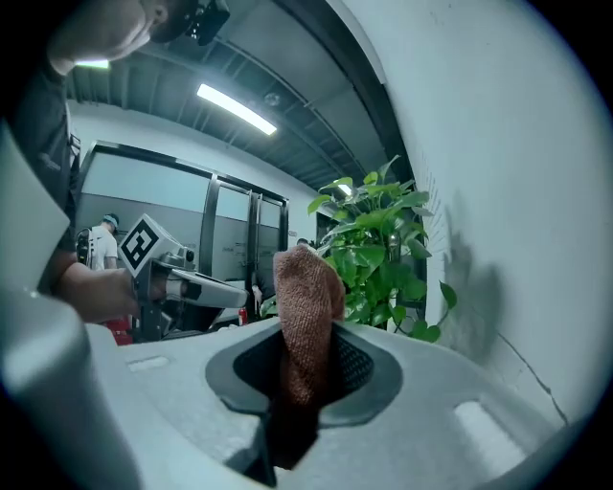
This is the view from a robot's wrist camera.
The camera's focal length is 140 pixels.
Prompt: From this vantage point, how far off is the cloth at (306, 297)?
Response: 88 mm.

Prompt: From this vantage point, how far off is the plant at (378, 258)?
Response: 344 mm.

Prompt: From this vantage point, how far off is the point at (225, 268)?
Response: 2156 mm.

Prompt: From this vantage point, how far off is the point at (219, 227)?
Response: 2162 mm.

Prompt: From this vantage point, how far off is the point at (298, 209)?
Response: 3639 mm.

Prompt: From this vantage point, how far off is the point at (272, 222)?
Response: 3017 mm.

